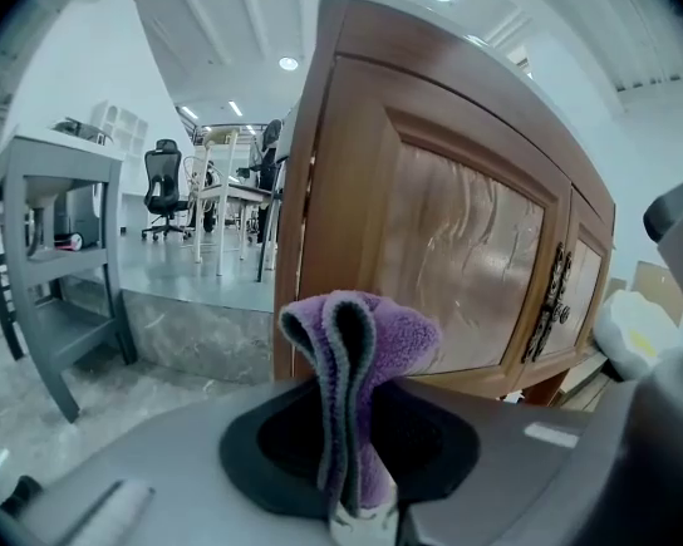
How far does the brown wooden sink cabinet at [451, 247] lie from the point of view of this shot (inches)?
The camera is 5.0 inches from the brown wooden sink cabinet at [451, 247].
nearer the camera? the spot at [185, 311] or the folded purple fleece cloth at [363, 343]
It looks like the folded purple fleece cloth at [363, 343] is nearer.
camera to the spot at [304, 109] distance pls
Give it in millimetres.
87 millimetres from the camera.
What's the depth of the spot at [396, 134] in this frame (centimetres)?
10.1 centimetres.
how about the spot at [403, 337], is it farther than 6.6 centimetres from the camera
Yes.
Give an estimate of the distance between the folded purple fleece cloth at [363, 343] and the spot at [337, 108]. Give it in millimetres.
Somewhere around 128 millimetres.
